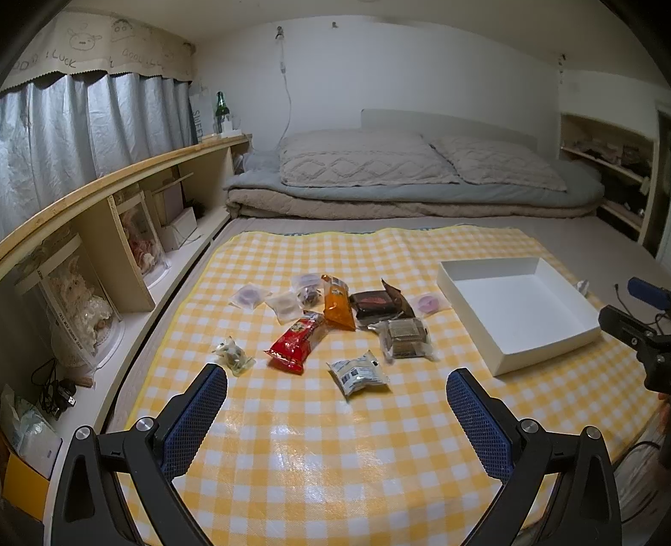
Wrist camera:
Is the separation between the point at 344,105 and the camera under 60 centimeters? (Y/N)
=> N
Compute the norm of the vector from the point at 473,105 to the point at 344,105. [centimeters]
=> It comes to 75.4 centimeters.
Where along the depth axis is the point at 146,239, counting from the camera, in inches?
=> 26.4 inches or so.
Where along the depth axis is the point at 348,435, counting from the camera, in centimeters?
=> Estimated at 33.1 centimeters.
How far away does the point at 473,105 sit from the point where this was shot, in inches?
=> The depth is 47.1 inches.
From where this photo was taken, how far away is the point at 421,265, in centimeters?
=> Its depth is about 66.4 centimeters.
